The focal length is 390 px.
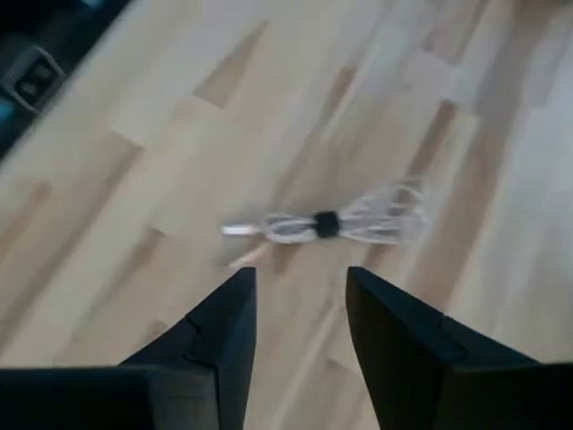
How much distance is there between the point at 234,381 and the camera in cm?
7.2

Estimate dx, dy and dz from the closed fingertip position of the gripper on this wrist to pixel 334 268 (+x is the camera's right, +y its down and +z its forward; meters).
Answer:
(0.037, 0.029, 0.237)

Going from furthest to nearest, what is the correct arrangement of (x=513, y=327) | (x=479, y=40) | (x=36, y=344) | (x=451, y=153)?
(x=479, y=40)
(x=451, y=153)
(x=513, y=327)
(x=36, y=344)

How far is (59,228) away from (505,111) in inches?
17.62

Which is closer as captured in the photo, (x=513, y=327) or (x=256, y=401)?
(x=256, y=401)

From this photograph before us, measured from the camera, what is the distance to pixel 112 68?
35.7 centimetres

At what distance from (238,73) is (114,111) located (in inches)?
4.84

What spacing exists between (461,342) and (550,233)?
39.4cm

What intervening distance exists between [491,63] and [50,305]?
48.9cm

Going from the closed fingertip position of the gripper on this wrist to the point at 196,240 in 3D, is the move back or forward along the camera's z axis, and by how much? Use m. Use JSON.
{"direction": "forward", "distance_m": 0.224}

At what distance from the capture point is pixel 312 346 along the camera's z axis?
0.33 m

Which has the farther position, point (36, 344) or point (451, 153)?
point (451, 153)

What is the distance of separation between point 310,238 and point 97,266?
7.18 inches

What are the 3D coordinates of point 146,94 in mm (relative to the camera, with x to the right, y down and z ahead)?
(-132, -113, 357)

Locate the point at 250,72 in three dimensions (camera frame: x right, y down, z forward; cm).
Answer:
(-3.6, -14.0, 37.8)

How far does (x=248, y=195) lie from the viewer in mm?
350

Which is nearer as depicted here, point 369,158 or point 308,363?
point 308,363

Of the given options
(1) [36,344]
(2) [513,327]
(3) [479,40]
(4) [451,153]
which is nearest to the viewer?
(1) [36,344]

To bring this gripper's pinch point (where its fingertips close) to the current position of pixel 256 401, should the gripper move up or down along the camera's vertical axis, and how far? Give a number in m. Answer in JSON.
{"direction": "down", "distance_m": 0.133}

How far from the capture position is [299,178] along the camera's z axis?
1.181 feet

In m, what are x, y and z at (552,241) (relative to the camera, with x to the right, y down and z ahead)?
(0.258, 0.026, 0.383)

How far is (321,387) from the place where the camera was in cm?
32.2

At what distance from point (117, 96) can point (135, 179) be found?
8.4 centimetres

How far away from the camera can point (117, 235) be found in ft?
1.06

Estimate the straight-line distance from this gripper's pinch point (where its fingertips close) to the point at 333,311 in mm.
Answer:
240

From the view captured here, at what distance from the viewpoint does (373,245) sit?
356 mm

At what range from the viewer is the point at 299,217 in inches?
13.48
